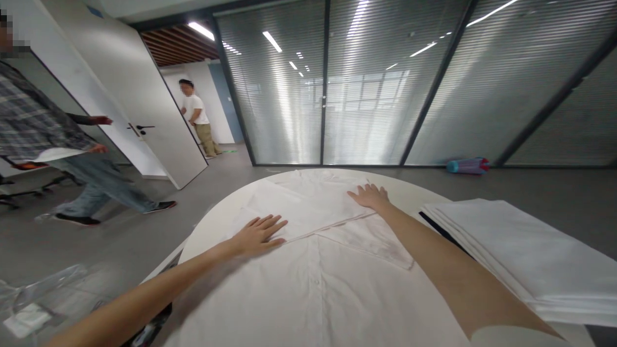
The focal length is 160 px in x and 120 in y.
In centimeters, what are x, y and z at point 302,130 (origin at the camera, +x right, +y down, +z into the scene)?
(-21.4, -194.1, 528.2)

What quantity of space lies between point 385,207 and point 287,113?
384.0 centimetres

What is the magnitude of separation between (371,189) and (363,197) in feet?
0.29

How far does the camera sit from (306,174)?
0.73 meters

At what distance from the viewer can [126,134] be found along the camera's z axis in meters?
1.49

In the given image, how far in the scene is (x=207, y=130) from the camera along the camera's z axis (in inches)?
106.06

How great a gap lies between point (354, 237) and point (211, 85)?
4.02m

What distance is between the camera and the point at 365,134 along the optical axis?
6940 mm

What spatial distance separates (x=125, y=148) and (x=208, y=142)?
114.0 centimetres

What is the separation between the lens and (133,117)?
1322 millimetres

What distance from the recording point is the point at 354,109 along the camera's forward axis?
6634 millimetres

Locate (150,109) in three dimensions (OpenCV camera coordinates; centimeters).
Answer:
(-165.1, -88.4, 143.0)

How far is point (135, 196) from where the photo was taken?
1.35 metres

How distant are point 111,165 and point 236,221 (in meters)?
1.68

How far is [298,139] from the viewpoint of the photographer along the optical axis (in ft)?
16.43

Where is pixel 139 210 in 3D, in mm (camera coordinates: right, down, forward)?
(-1731, 498, 1398)

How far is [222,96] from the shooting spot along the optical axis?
9.623ft
